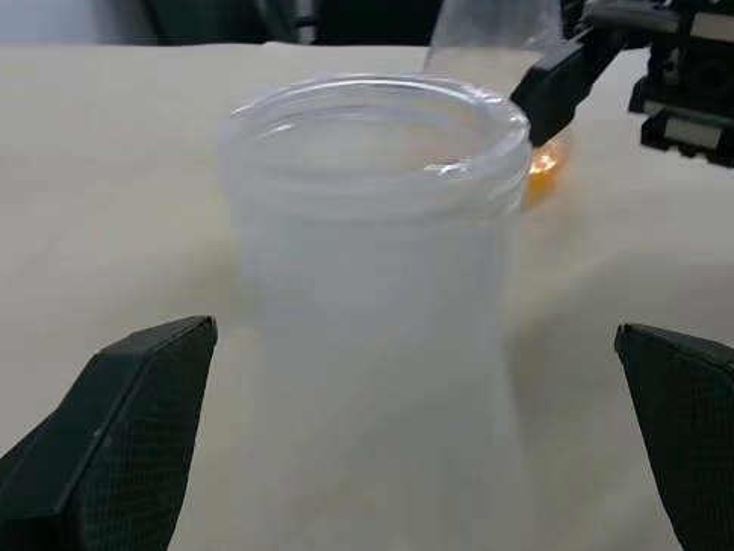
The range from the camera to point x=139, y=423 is 3 in.
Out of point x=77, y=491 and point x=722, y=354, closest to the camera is point x=77, y=491.
